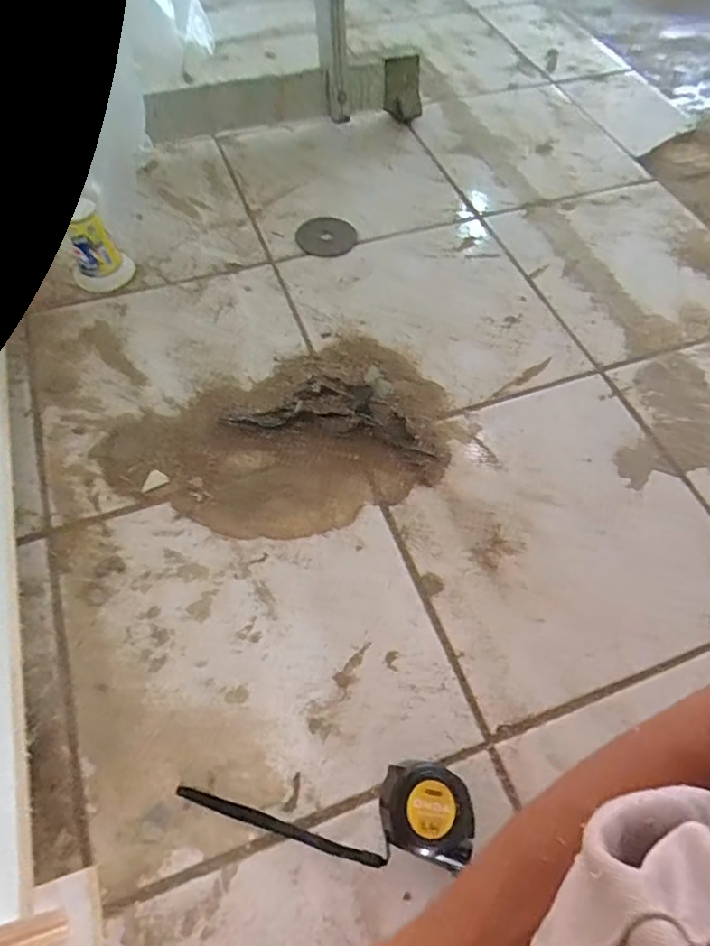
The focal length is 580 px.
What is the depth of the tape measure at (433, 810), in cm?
40.8
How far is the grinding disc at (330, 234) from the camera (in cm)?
77.0
